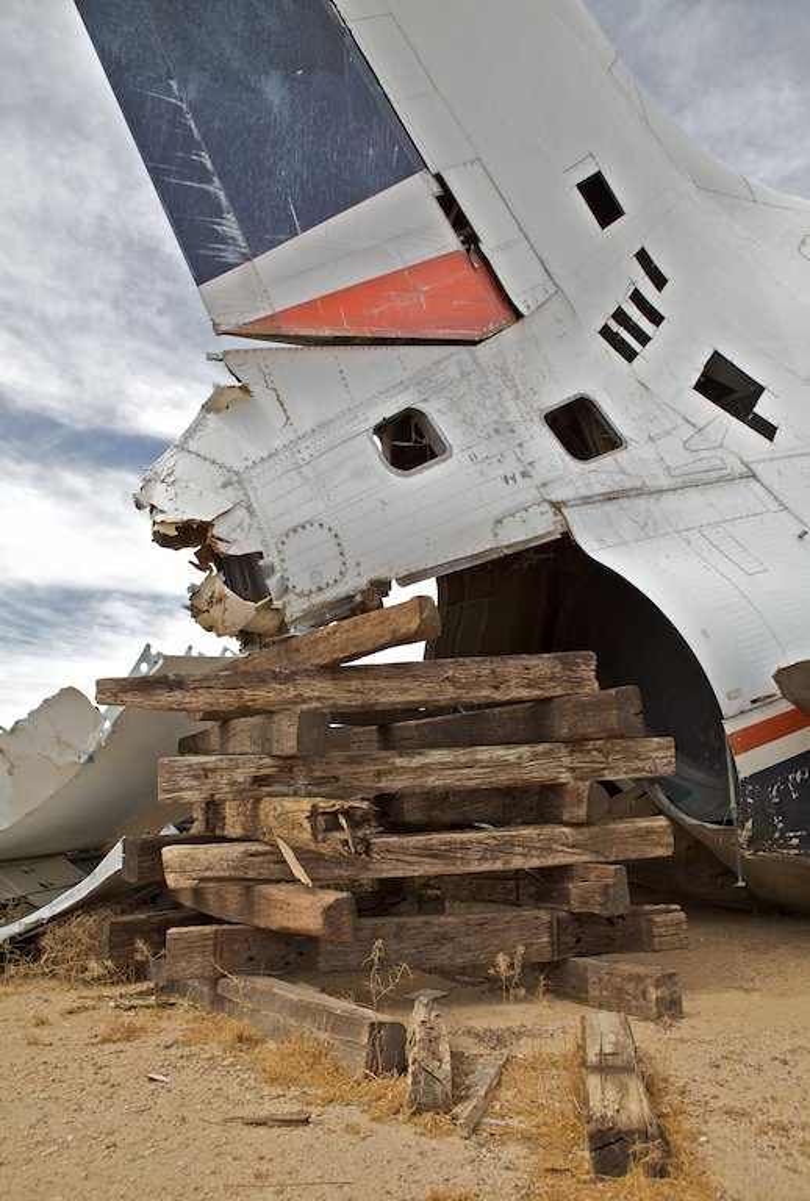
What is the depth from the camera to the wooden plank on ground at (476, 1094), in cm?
441.0
